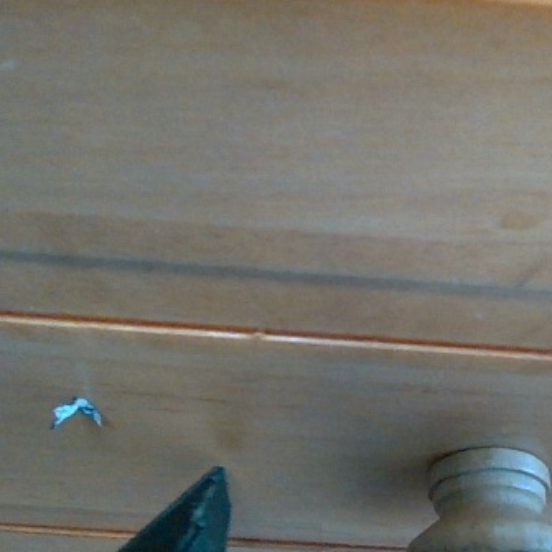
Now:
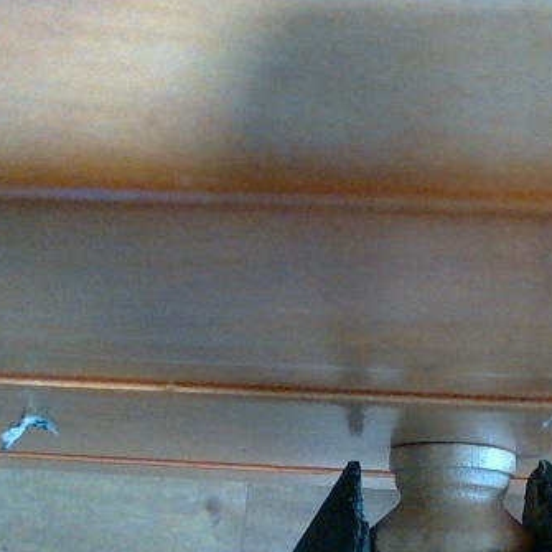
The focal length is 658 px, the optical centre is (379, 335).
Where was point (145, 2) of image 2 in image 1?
out of view
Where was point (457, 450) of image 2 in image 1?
moved
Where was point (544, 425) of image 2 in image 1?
moved
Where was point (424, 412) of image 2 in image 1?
moved
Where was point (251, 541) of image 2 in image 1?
out of view
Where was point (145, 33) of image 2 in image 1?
out of view
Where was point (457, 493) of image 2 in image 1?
moved
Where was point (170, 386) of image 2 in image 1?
moved
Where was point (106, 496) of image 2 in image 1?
out of view
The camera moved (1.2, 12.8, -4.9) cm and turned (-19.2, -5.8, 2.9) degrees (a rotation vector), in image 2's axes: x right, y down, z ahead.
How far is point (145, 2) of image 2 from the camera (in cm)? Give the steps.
Match in image 1: out of view, so can't triangulate
Depth ≈ 3.8 cm
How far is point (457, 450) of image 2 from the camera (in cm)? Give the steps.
Match in image 1: it moved, so can't triangulate
Depth ≈ 9.0 cm
